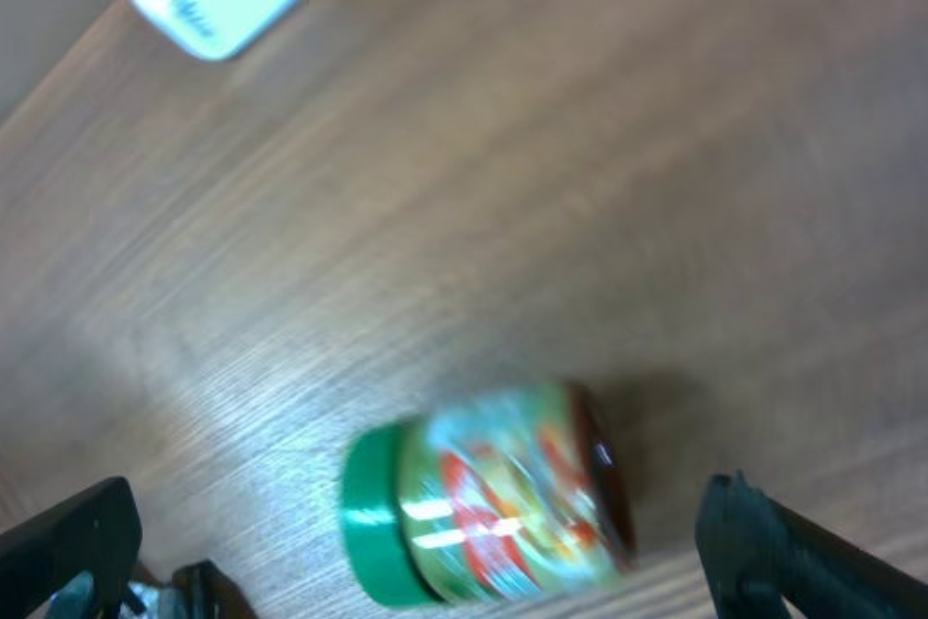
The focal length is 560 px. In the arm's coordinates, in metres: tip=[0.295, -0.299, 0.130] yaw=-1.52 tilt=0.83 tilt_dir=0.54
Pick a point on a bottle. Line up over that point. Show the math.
Bottle: at (485, 508)
Spot straight below the gripper: (541, 486)
Offset right in the image ≈ -0.016 m
Offset up in the image ≈ -0.007 m
Image right, in the arm's axes = (cos(yaw), sin(yaw)) = (cos(-1.52), sin(-1.52)) = (0.051, -0.999)
Image up, in the arm's axes = (-sin(yaw), cos(yaw)) = (0.999, 0.051)
Move = offset right × image right + offset up × image up = -0.016 × (0.051, -0.999) + (-0.007) × (0.999, 0.051) = (-0.008, 0.016) m
New position = tip + move = (0.295, -0.299) + (-0.008, 0.016) = (0.287, -0.283) m
Distance to move = √((-0.008)² + 0.016²) = 0.018 m
Already lined up (within 0.02 m)? 0.018 < 0.02, so yes
